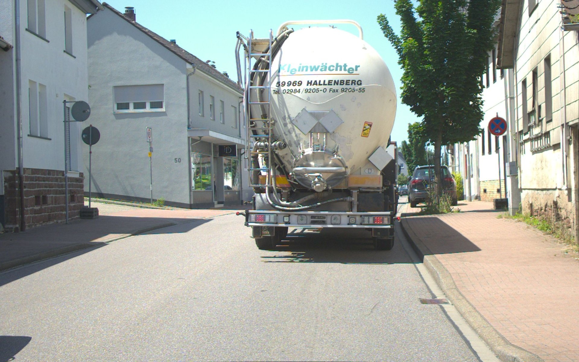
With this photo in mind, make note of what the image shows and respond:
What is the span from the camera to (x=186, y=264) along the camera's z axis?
1653 centimetres

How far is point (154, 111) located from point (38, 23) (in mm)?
20273

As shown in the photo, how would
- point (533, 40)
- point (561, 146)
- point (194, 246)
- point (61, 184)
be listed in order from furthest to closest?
point (61, 184) → point (533, 40) → point (194, 246) → point (561, 146)

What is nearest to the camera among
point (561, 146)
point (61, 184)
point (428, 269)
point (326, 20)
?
point (428, 269)

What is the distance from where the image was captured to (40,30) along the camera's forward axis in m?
28.2

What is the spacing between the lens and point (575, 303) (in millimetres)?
10942

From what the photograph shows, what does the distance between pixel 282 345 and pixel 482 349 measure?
5.65 ft

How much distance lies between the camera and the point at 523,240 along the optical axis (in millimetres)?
18610

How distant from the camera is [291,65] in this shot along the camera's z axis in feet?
53.0

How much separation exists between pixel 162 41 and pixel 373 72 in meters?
33.3

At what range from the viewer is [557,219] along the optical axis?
20.1 meters

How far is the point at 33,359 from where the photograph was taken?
8339 mm

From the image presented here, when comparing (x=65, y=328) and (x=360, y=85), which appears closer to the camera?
(x=65, y=328)

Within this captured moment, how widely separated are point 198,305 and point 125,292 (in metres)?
1.75

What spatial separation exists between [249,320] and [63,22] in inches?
859

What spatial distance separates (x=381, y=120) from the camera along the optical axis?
16194mm

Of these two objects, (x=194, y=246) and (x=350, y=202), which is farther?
(x=194, y=246)

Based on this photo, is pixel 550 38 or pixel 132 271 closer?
pixel 132 271

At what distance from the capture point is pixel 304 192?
655 inches

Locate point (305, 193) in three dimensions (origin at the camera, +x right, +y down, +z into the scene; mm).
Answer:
(285, 263, 16662)

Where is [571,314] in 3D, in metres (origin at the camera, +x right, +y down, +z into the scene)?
(2.80, 1.34, 10.19)

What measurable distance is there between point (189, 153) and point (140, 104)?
331cm

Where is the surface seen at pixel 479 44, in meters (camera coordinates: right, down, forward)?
(5.36, -3.69, 28.95)
